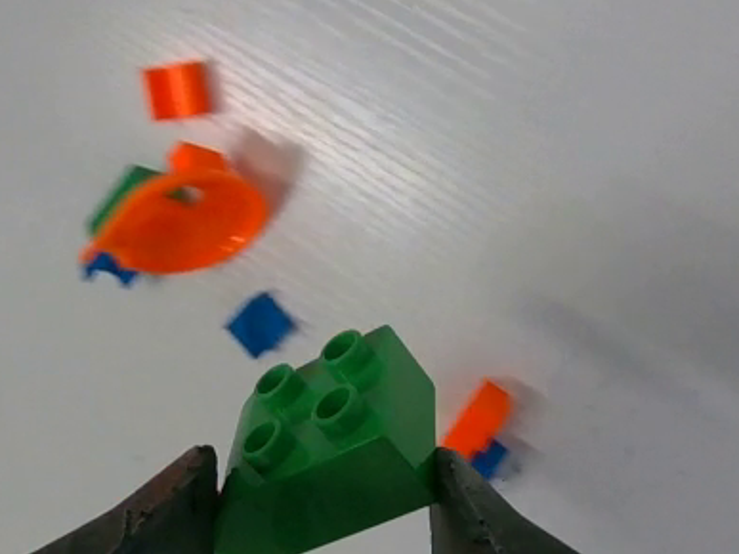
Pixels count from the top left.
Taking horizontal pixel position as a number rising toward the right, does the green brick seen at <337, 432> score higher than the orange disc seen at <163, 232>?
yes
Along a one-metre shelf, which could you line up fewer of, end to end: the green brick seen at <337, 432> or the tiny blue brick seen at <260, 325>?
the green brick
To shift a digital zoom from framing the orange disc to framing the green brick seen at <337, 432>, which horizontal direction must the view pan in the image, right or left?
right
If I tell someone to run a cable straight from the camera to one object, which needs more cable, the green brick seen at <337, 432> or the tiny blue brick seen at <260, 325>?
the tiny blue brick
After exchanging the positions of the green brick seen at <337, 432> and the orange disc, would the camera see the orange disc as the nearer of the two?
yes
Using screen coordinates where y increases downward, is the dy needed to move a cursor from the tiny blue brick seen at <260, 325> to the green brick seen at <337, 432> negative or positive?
positive
